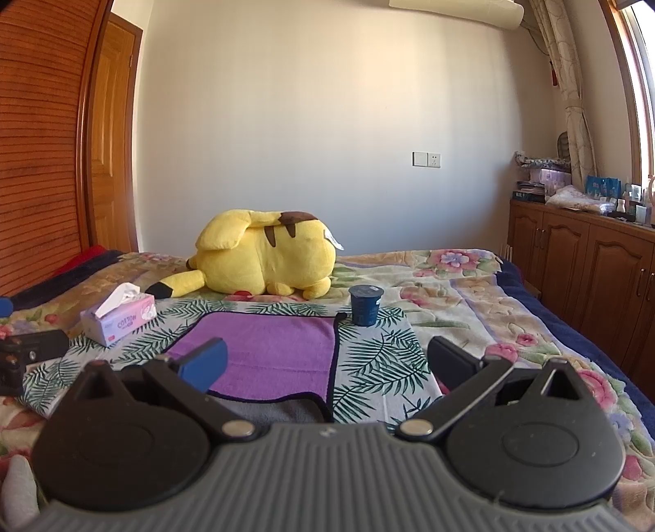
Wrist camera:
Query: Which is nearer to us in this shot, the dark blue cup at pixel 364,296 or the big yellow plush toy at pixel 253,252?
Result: dark blue cup
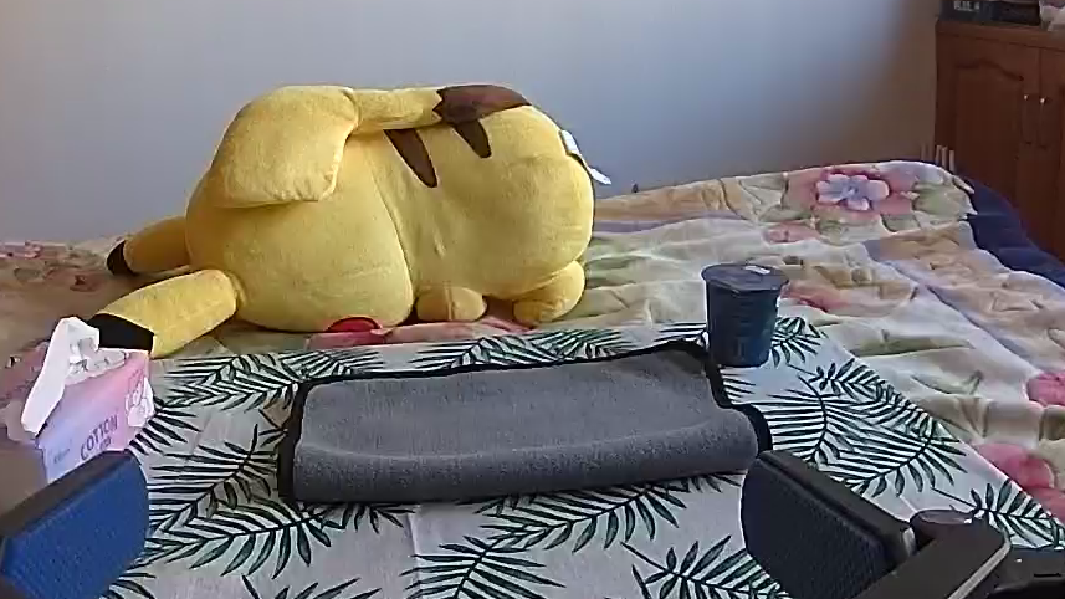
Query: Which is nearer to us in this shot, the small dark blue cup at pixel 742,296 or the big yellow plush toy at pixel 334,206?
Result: small dark blue cup
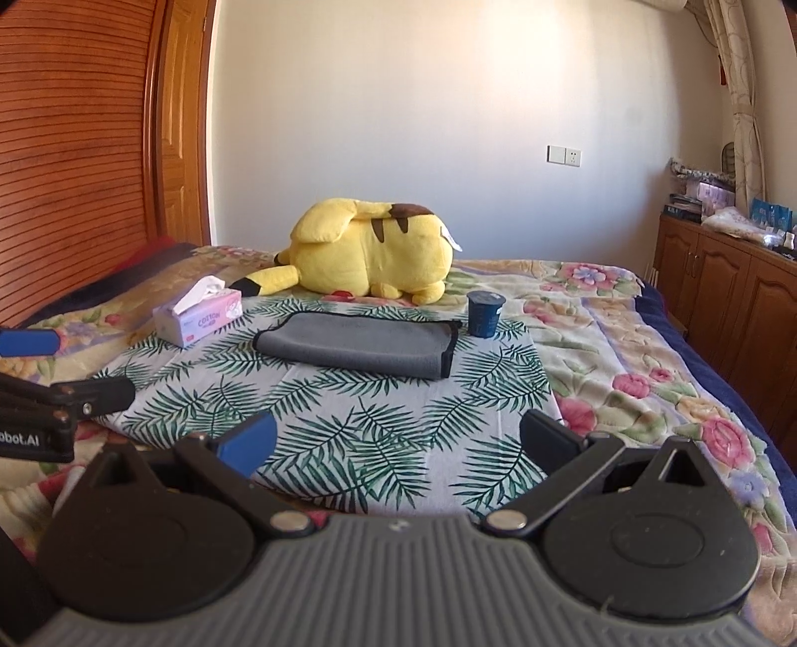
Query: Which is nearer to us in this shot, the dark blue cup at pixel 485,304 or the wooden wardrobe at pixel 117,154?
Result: dark blue cup
